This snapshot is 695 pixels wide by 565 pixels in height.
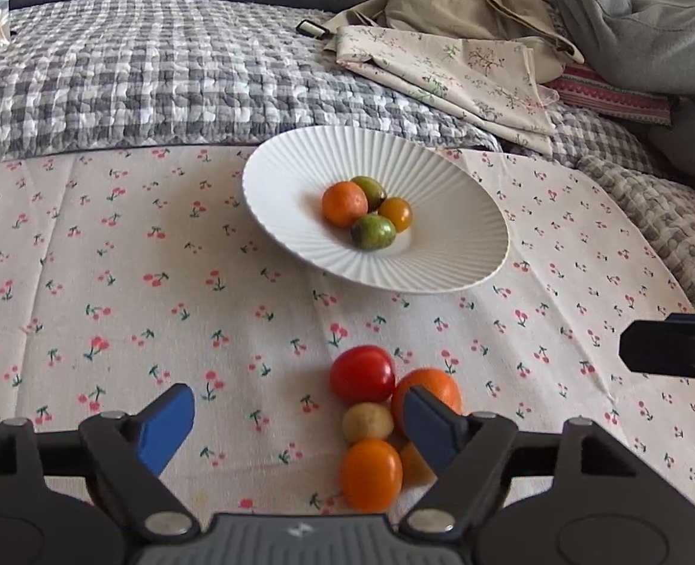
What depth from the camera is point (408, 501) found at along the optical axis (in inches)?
8.57

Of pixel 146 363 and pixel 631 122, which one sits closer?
pixel 146 363

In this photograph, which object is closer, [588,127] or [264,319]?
[264,319]

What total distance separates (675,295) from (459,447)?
445 mm

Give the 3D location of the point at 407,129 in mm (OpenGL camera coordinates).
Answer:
(69, 169, -471)

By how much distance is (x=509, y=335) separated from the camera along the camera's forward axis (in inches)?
12.61

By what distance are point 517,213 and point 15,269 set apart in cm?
46.7

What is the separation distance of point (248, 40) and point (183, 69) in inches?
5.53

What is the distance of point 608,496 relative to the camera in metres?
0.061

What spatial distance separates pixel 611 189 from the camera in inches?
19.80

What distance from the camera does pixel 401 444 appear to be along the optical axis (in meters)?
0.231

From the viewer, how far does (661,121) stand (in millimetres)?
607

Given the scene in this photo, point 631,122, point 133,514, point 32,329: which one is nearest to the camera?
point 133,514

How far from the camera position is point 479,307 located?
33.5 cm

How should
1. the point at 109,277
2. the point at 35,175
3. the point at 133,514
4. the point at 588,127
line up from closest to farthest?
1. the point at 133,514
2. the point at 109,277
3. the point at 35,175
4. the point at 588,127

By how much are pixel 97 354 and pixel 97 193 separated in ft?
0.550

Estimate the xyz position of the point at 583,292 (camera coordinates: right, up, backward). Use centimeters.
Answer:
(22.4, -0.9, -38.1)

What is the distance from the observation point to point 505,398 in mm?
279

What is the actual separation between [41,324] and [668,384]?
497 mm

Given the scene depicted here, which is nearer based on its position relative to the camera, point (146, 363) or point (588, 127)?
point (146, 363)

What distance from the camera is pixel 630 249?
16.93 inches

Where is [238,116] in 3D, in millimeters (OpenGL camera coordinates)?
(-105, 165, -411)

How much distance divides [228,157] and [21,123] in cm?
21.8
